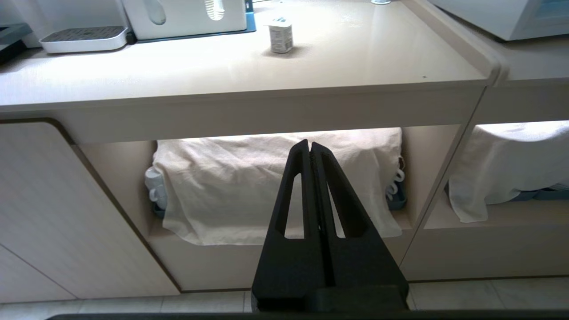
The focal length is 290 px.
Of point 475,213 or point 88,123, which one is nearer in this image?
point 88,123

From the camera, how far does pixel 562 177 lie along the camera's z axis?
0.830 meters

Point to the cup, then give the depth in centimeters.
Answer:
(281, 37), 59.5 centimeters

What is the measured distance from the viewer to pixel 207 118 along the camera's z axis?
1.798ft

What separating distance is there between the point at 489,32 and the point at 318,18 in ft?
1.314

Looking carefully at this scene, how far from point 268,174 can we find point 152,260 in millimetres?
480

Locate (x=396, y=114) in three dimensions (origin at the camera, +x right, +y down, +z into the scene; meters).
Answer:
(0.215, -0.096, 0.553)

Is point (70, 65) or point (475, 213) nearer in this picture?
point (70, 65)

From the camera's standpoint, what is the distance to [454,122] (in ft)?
1.890

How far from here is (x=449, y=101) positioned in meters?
0.537

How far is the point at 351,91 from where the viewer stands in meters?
0.513

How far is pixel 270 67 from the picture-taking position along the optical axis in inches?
22.63

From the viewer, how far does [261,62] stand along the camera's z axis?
1.937 feet

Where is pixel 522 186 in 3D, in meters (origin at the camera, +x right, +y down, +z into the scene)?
(0.711, 0.069, 0.849)

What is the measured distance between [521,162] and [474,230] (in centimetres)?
23.5

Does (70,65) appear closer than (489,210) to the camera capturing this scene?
Yes

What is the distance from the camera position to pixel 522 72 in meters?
0.521

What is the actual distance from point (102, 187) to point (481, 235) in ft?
3.559
